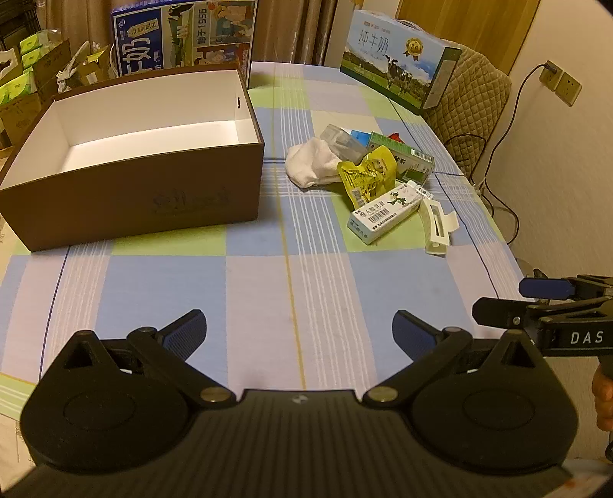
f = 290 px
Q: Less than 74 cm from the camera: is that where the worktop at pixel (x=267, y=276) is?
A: Yes
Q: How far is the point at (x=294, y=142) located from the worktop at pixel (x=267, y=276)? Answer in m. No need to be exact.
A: Around 0.27 m
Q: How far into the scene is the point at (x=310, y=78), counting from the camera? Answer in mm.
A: Around 660 mm
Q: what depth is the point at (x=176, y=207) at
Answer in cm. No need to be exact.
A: Around 30 cm
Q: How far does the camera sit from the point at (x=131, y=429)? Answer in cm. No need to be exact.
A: Around 4 cm
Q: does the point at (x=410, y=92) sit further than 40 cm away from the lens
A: Yes
